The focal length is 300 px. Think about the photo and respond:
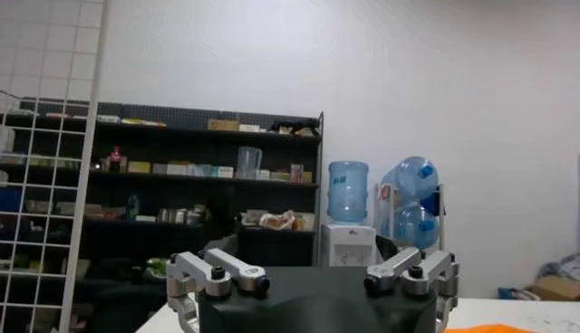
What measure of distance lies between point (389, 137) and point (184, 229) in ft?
5.41

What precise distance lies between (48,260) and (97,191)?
50.2 centimetres

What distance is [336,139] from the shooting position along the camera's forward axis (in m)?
2.28

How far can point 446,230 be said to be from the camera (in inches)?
89.37

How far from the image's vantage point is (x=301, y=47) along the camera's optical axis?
2.33 metres

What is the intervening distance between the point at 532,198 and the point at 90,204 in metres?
3.30

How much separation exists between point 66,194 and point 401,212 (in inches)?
90.44

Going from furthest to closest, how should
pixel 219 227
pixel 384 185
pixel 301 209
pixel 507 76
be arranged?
1. pixel 507 76
2. pixel 301 209
3. pixel 384 185
4. pixel 219 227

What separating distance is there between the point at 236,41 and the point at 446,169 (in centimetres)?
191.6

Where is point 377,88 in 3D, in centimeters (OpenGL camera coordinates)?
(66.7, 63.8, -234.1)

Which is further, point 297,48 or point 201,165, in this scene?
point 297,48

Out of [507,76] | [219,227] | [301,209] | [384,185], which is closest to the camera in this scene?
[219,227]

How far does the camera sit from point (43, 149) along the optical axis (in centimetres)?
210.9

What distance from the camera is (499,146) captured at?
2.36 m

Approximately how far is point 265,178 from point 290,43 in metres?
1.10

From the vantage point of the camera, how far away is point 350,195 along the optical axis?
1938 mm

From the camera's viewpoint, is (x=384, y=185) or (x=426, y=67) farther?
(x=426, y=67)

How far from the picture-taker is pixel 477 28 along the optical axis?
96.17 inches

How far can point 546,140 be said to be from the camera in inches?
94.17

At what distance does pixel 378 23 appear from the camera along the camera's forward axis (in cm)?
239.2

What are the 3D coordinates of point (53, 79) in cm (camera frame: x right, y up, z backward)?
(-179.2, 67.5, -220.8)

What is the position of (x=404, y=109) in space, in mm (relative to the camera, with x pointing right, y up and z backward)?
(880, 467, -2338)

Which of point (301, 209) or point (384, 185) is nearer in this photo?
point (384, 185)
